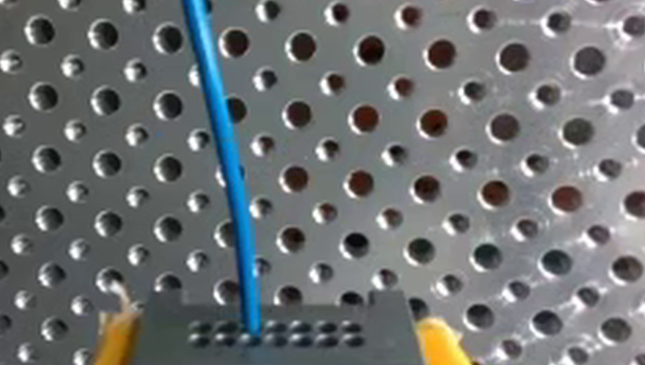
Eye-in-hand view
From where this photo was taken, how far away is point (9, 149)? 26.1 cm
Along the viewing direction, how far away is point (544, 83)? 24.2 cm
Find the depth of point (476, 267). 25.8 cm
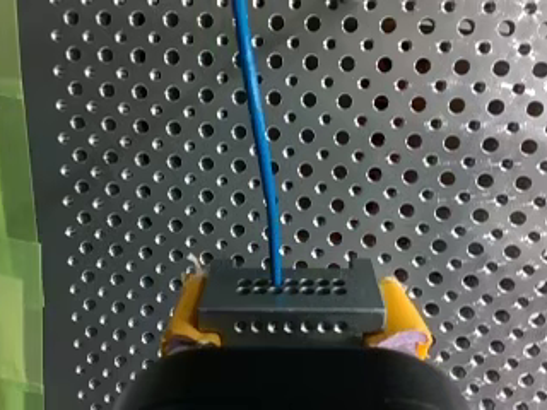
From where this photo was taken, how far away is point (529, 41)? 26.6 cm
Along the viewing direction, how far away is point (477, 250)? 29.8 cm
Find the depth of point (159, 181). 31.8 cm
